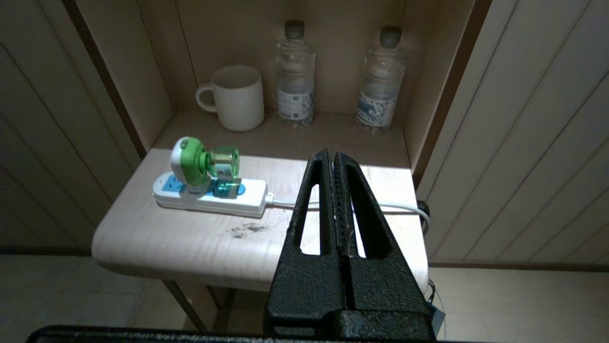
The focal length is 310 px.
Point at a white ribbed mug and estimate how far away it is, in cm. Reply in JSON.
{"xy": [235, 86], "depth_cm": 60.4}
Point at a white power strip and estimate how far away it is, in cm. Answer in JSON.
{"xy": [176, 196], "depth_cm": 46.7}
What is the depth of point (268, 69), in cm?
60.8
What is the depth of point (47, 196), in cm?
102.5
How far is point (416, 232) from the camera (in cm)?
44.7
